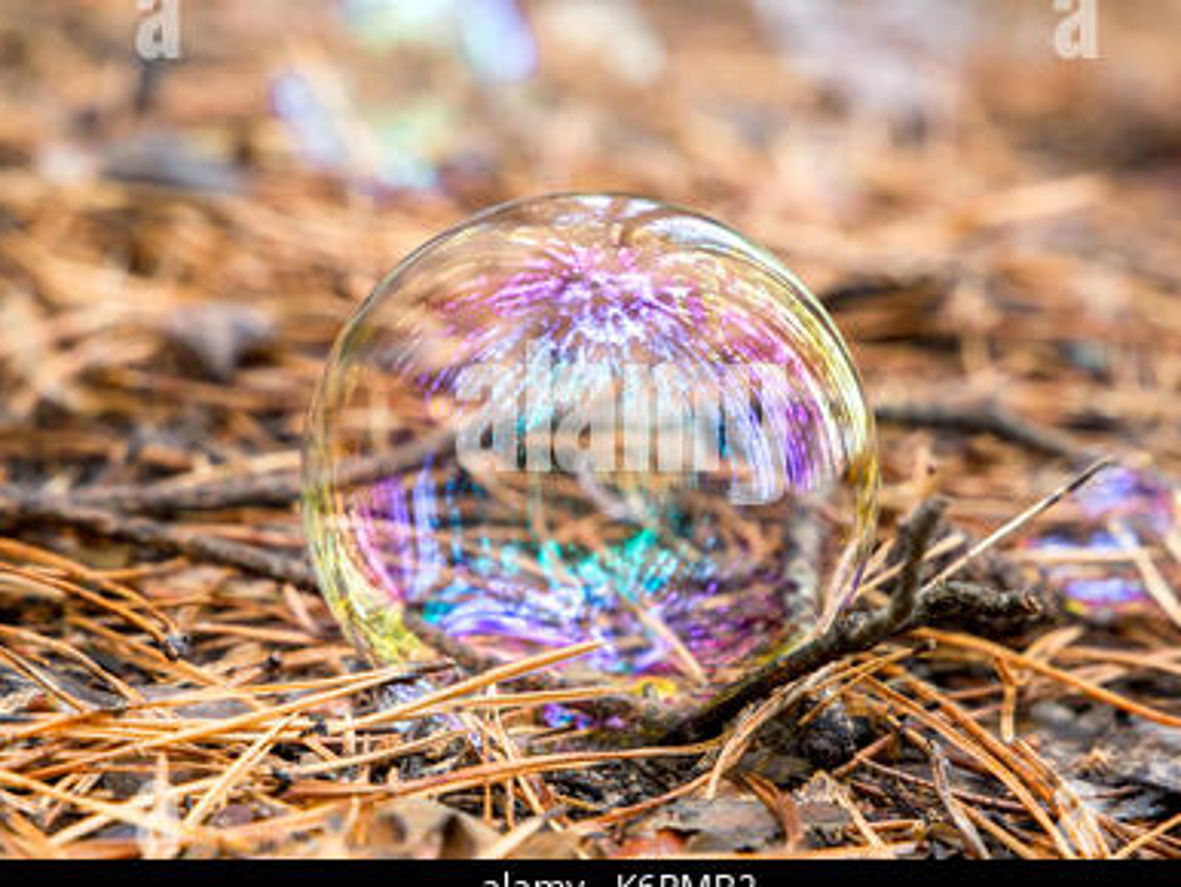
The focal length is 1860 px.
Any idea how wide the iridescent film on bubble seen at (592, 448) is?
6.0 centimetres
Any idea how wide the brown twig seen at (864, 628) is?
0.4 centimetres
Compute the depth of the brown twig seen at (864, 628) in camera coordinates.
19.8 centimetres
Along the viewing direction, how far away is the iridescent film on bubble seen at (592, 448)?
23.7 centimetres
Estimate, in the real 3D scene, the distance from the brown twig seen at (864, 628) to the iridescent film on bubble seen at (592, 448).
5.2 centimetres
